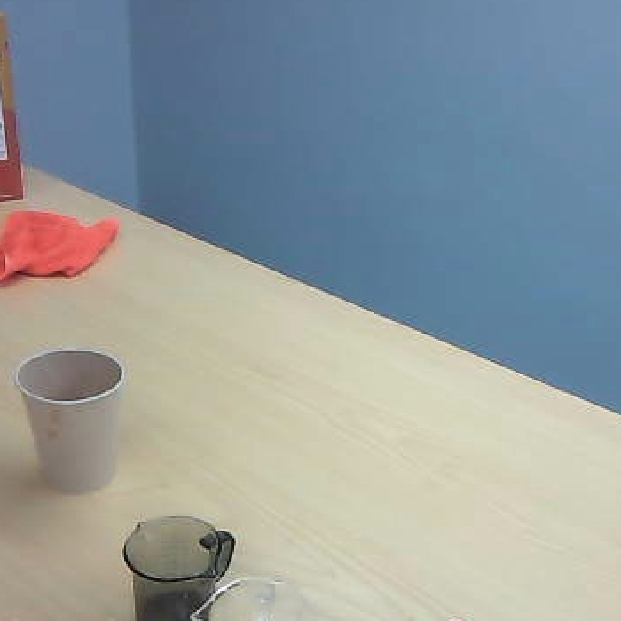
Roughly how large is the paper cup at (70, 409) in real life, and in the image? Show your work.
True span: about 11.0 cm
Opposite edges: (70, 350), (70, 492)
Apparent span = 492 - 350 = 142 px
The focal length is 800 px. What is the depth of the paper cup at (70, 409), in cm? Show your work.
Depth = focal length * true span / apparent span = 800 * 11.0 / 142 = 62.0 cm
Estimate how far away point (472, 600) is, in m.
0.59
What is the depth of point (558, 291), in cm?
178.7
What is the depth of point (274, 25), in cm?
186.1
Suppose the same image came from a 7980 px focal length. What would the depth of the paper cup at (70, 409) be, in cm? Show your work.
Depth = focal length * true span / apparent span = 7980 * 11.0 / 142 = 618.2 cm
